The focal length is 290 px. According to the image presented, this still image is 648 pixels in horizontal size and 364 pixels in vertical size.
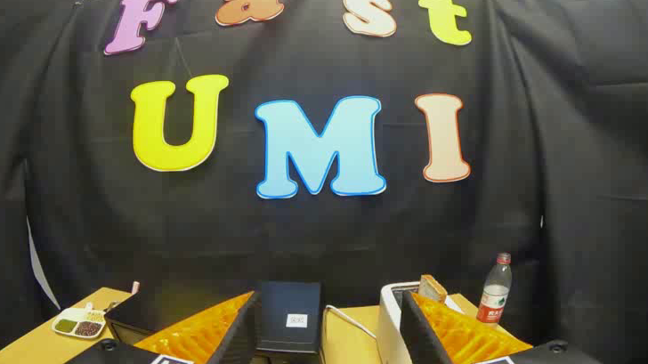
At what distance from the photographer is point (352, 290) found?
0.737 metres

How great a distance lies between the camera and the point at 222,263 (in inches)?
27.88

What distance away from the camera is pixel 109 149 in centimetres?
68.1

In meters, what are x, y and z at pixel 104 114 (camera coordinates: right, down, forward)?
(-0.700, -0.238, 0.679)

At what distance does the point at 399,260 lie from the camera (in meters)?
0.752

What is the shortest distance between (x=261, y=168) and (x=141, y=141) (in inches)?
14.97

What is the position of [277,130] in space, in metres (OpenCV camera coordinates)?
(-0.124, -0.155, 0.739)

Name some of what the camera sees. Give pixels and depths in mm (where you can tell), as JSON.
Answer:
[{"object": "plastic bottle", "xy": [494, 290], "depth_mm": 453}, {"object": "white pop-up toaster", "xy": [397, 337]}, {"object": "black toaster oven", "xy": [284, 351], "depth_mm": 276}]

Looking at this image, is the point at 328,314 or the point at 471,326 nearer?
the point at 471,326

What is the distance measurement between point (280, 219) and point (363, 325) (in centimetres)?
37.0

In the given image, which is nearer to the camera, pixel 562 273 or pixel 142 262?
pixel 562 273

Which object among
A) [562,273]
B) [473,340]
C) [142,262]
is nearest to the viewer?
[473,340]

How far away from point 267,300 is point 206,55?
0.764 metres

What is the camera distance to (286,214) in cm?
73.2

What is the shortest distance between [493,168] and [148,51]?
1.166 meters

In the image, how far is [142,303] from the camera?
0.344m

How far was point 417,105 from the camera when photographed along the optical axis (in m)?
0.765

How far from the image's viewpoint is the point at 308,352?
10.72 inches
